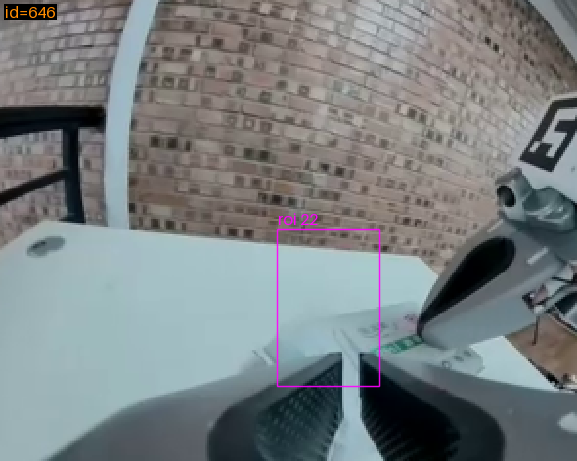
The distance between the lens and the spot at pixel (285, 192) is 40.3 inches.
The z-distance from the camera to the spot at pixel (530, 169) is 3.5 inches.
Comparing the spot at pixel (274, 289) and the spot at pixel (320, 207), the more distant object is the spot at pixel (320, 207).
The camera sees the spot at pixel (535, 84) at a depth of 32.0 inches.
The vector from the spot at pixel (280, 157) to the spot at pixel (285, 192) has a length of 6.0 inches.
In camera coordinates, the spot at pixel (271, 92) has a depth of 34.0 inches.
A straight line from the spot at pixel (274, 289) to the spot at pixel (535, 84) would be 77.4 inches long.
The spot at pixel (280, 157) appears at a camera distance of 38.0 inches.
